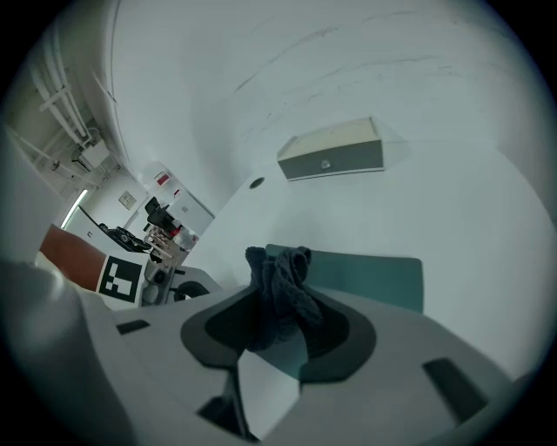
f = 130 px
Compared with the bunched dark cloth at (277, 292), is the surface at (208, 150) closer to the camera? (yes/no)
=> No
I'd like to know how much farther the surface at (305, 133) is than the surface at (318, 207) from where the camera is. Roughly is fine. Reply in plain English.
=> It's 4 inches deeper.
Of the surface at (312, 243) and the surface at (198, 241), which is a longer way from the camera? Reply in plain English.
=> That would be the surface at (198, 241).
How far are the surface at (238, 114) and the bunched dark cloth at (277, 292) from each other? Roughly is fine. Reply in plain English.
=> About 20 inches.
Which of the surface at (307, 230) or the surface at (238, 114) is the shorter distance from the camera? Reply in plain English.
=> The surface at (307, 230), it seems.
